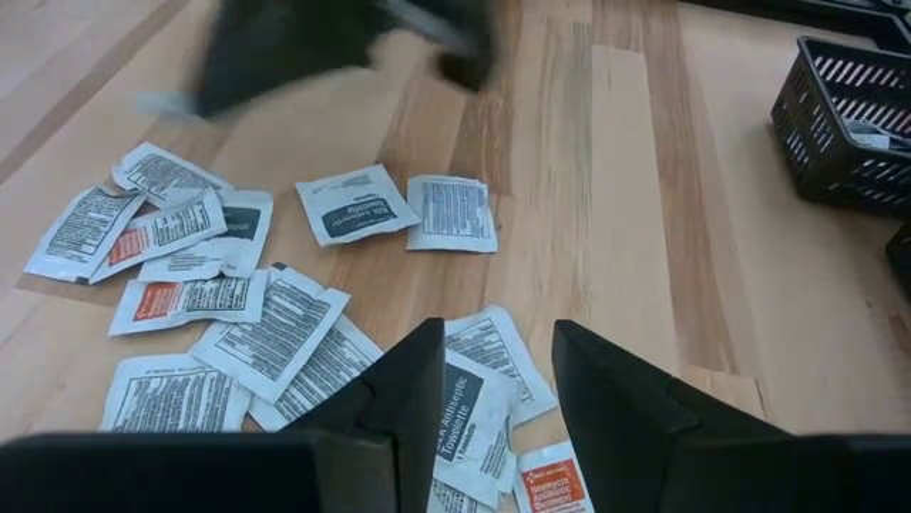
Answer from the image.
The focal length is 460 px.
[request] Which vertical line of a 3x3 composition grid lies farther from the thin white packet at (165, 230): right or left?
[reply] right
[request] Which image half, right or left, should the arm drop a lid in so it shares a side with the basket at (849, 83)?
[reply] right
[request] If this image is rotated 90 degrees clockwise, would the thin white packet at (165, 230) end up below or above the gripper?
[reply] above
